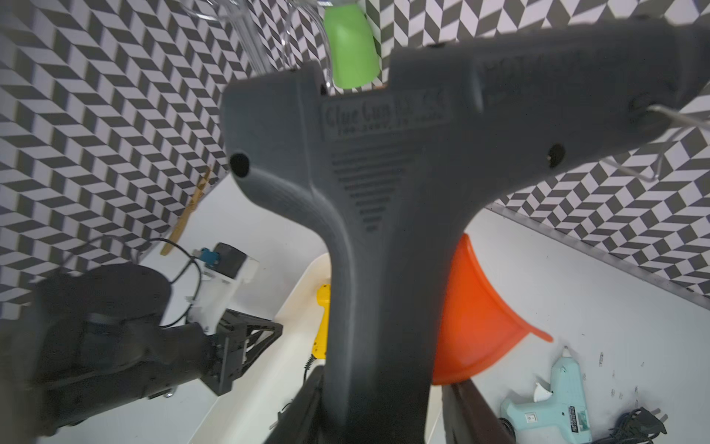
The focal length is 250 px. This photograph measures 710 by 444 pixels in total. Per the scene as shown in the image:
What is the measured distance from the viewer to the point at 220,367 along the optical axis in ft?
0.934

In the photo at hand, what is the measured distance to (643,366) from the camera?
1.268 ft

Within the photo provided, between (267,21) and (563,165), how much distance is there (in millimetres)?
645

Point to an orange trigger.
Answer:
(477,322)

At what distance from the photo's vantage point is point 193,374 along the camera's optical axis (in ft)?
0.881

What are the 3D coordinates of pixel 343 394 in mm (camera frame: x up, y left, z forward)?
(-40, 4, 64)

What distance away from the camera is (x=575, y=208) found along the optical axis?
41.7cm

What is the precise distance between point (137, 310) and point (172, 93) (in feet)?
1.563

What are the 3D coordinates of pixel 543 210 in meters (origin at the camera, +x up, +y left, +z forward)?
(0.026, -0.333, 0.451)

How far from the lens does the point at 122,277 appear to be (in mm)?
207

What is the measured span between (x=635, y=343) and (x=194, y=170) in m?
0.923

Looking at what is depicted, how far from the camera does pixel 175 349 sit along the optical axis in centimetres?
24.9

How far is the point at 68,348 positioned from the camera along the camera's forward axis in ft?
0.595

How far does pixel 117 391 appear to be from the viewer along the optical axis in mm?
215

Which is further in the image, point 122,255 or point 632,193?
point 122,255

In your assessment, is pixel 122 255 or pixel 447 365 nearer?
pixel 447 365

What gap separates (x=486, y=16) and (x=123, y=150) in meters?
0.643

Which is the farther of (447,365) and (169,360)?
(169,360)
